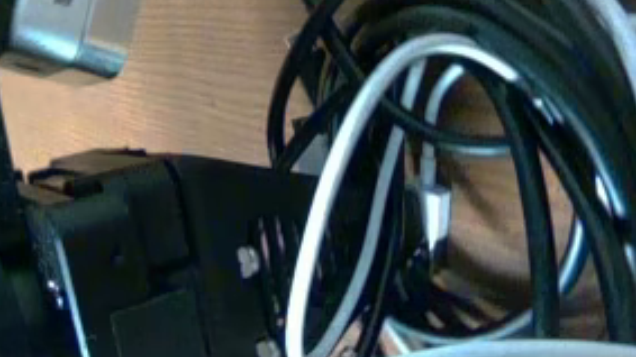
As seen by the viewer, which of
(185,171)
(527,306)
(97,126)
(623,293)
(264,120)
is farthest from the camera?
(97,126)

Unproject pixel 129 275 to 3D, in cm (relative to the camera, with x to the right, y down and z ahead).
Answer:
(-3.3, 1.7, 12.4)

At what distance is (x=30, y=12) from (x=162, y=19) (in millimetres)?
192

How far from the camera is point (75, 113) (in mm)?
455

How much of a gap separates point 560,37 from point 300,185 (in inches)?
2.51

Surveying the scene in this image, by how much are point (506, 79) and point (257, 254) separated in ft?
0.193

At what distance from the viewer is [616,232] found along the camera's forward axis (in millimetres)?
121

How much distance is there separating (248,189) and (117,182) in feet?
0.095

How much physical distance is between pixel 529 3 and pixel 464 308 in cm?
8.9

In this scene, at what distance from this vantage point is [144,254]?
12.8cm

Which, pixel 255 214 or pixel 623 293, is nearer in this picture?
pixel 623 293

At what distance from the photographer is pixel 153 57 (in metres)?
0.332

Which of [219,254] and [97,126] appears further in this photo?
[97,126]

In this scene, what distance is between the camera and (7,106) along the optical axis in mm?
620

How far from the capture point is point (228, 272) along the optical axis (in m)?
0.143

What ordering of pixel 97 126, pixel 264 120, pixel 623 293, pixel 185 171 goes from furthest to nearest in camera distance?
pixel 97 126 > pixel 264 120 > pixel 185 171 > pixel 623 293

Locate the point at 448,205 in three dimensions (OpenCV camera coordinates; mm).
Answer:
(33, 7, 194)

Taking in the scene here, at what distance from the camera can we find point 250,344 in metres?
0.146

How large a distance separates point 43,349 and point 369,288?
79 millimetres

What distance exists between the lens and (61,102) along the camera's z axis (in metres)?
0.480

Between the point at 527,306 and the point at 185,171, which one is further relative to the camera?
the point at 527,306

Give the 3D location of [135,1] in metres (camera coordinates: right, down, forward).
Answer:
(-0.035, -0.034, 0.136)

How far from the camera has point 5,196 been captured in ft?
0.430
